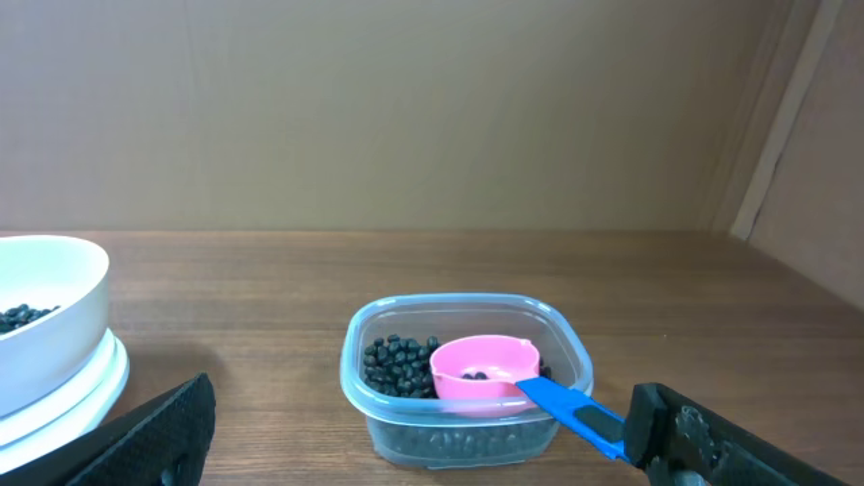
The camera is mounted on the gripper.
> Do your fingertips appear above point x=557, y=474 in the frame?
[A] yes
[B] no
[A]
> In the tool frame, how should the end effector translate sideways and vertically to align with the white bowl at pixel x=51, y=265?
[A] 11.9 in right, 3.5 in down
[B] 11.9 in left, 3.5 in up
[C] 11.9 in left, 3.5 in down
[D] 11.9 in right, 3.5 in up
[C]
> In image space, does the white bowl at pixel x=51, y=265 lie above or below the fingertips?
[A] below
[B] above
[B]
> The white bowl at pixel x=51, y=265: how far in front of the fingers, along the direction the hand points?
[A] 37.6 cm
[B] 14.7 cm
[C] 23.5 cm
[C]
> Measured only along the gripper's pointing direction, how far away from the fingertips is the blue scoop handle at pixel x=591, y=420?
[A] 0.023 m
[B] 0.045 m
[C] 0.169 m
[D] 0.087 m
[D]
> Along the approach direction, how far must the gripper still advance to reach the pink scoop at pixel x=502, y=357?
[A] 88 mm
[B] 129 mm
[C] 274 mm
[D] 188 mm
[D]
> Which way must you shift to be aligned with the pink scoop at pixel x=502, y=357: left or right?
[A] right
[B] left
[A]
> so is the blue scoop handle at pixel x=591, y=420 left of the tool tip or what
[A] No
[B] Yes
[A]
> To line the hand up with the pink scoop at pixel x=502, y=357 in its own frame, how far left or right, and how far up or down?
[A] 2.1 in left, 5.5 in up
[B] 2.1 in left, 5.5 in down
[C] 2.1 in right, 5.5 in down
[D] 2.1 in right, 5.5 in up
[C]
